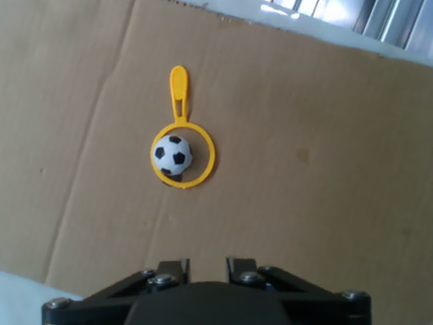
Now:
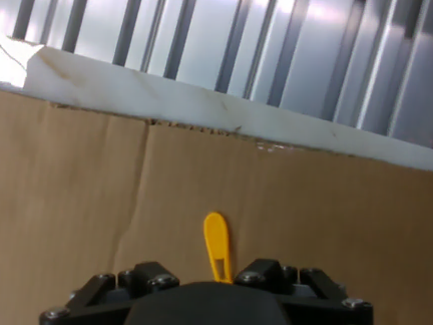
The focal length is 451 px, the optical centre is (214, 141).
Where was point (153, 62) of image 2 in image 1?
out of view
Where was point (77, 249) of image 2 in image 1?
[71, 85]
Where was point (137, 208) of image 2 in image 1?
[121, 57]
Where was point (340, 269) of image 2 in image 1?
[271, 117]
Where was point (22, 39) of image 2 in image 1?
out of view
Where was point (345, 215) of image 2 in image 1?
[279, 75]
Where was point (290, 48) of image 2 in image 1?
out of view
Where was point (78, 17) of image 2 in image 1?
out of view
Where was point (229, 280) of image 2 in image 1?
[185, 117]
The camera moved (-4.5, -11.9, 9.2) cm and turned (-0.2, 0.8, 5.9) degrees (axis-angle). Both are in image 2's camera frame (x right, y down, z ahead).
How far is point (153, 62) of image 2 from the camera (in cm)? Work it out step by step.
Same point in image 1: out of view, so can't triangulate
Estimated depth: about 33.8 cm
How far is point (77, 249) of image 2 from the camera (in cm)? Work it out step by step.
Same point in image 1: (71, 85)
Lens distortion: small
Corrected for the turn = (71, 85) rotated by (0.2, -0.8, -5.9) degrees = (59, 99)
Shift in y = 99 - 249 = -150 px
Pixels from centre = 99 - 141 = -42 px
Depth = (focal length * move down - pixels from centre * move ahead) / shift = (451 * (-11.9) - (-42) * 9.2) / (-150) = (-5366.9 - (-386.4)) / (-150) = -4980.5 / (-150) = 33.2 cm
